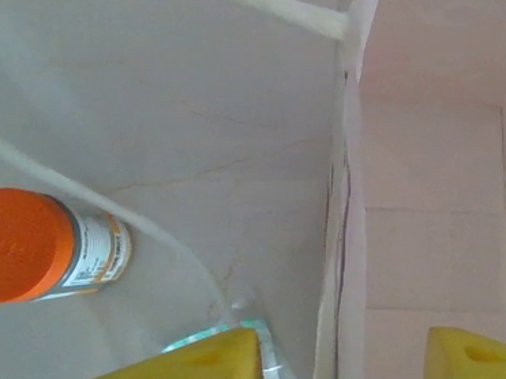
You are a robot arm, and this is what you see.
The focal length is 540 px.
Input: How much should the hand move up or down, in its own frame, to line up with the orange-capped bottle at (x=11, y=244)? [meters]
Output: down 0.066 meters
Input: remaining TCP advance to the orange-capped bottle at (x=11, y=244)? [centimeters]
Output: ~12.6 centimeters
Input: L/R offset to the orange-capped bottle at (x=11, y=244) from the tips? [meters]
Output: left 0.146 meters
